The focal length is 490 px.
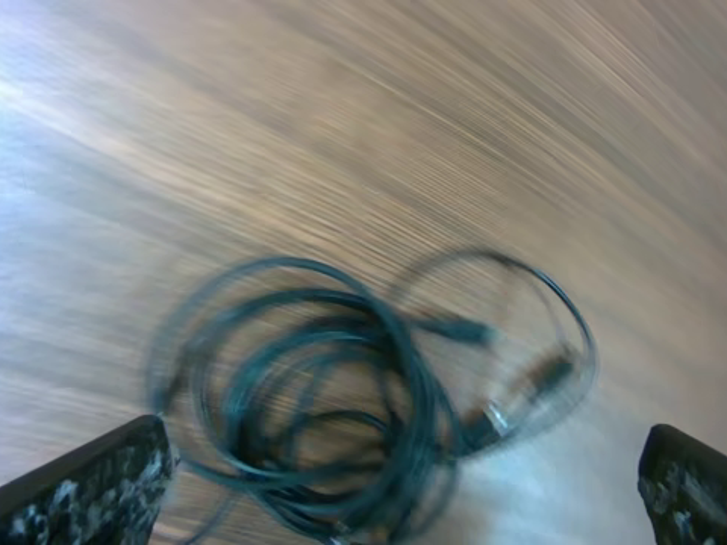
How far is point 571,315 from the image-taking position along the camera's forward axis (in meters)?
0.294

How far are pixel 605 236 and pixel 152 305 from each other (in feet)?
0.881

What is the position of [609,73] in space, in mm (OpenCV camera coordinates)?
(172, -140, 327)

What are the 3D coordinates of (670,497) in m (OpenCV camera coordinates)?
(0.054, 0.040, 0.081)

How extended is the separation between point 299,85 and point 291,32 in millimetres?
27

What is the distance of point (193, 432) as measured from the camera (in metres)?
0.211

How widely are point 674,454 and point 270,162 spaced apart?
0.199 m

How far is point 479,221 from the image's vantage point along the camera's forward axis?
0.274 m

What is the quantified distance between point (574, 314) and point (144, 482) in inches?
10.48

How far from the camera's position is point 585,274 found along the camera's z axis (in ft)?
0.989

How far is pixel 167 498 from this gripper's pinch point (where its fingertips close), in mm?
152

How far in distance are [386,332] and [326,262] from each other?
0.046 meters

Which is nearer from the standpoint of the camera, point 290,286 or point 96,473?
point 96,473

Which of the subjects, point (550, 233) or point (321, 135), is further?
point (550, 233)

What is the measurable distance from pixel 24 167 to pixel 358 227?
0.136 m

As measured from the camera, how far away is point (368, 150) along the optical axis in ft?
0.829

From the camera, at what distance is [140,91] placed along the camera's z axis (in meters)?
0.216

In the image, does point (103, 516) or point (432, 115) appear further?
point (432, 115)

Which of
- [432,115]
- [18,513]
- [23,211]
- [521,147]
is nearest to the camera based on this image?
[18,513]

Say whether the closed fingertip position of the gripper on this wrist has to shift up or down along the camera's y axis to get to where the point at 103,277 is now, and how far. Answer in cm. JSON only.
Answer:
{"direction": "up", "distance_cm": 3.2}

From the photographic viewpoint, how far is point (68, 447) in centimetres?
19.5

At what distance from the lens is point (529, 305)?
0.282 meters

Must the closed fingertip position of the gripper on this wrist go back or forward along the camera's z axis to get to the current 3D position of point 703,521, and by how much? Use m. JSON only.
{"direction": "back", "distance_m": 0.022}

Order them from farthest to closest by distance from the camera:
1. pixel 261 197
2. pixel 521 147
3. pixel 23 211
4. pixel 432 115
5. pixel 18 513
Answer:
pixel 521 147, pixel 432 115, pixel 261 197, pixel 23 211, pixel 18 513

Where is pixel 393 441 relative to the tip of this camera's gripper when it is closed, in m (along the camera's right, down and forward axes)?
(0.007, 0.050, 0.148)

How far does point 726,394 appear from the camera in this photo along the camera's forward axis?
346 mm

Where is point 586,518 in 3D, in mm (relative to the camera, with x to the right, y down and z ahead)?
(136, 150, 284)
